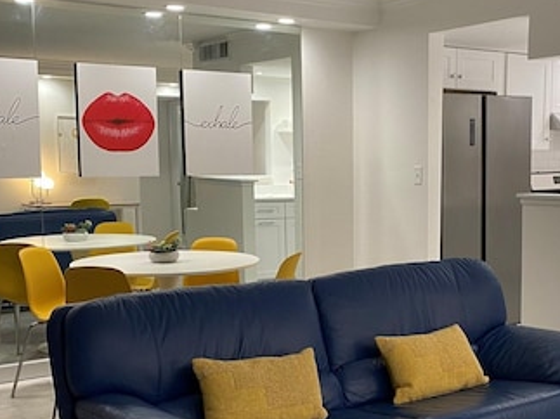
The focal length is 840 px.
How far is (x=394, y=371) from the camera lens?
3.29 metres

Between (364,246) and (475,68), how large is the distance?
163 cm

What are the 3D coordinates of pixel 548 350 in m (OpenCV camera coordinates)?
(1.12, 0.59, 3.38)

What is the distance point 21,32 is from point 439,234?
3.08 m

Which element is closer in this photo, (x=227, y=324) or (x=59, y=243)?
(x=227, y=324)

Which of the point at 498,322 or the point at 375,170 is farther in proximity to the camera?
the point at 375,170

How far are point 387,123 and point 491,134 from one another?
2.60ft

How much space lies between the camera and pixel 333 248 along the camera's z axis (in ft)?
21.6

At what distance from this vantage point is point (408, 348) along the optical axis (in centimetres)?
332

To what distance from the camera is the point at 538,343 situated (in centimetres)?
345

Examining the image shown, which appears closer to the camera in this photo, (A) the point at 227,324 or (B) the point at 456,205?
(A) the point at 227,324

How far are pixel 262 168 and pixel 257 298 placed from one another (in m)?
3.04

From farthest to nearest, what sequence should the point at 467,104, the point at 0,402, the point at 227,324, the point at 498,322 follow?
the point at 467,104, the point at 0,402, the point at 498,322, the point at 227,324

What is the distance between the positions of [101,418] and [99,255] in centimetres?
293

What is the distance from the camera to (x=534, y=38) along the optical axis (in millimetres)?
4986

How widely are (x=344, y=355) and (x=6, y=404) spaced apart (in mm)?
2463

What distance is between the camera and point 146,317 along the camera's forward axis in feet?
9.85

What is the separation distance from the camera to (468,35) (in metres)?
5.97

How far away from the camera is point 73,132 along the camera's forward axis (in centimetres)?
549

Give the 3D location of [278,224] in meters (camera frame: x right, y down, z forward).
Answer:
(-0.01, 0.11, 6.33)

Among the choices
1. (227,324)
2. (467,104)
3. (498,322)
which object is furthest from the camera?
(467,104)

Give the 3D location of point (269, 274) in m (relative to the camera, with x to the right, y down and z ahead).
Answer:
(-0.07, 0.49, 6.32)

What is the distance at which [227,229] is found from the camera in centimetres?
605
